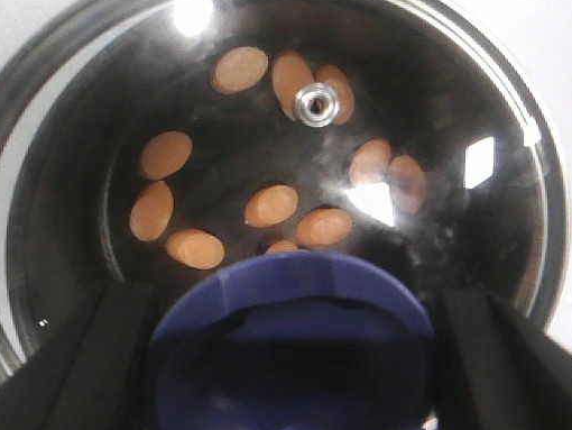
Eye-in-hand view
Compared with the surface at (533,199), is the surface at (227,18) closer to the camera?
Options: No | Yes
Answer:
No
Give the range difference of the surface at (132,55) relative to the surface at (49,359).
Options: 0.05 metres | 0.10 metres
Answer:
0.10 metres
the depth at the surface at (495,276)?
Options: 0.21 metres | 0.33 metres | 0.50 metres | 0.78 metres
Answer:
0.21 metres
